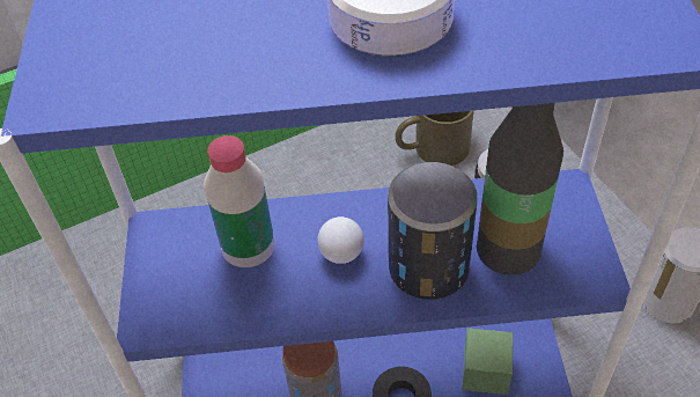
Operator: How far back is the jar at 312,376 relative to the surface at 355,30, as seen by the camera? Measure in centimetres. Just the number.
Robot: 36.5
Operator: i need the depth for the surface at 626,82
Measure in centimetres. Just the number.
Robot: 53.0
Operator: Determine the distance from the ball at 340,240 to the jar at 312,376. Measure in centimetres. Just the number.
Robot: 22.0
Operator: Determine whether the can at 682,274 is positioned at a distance of less than 180 centimeters from the camera.
Robot: Yes
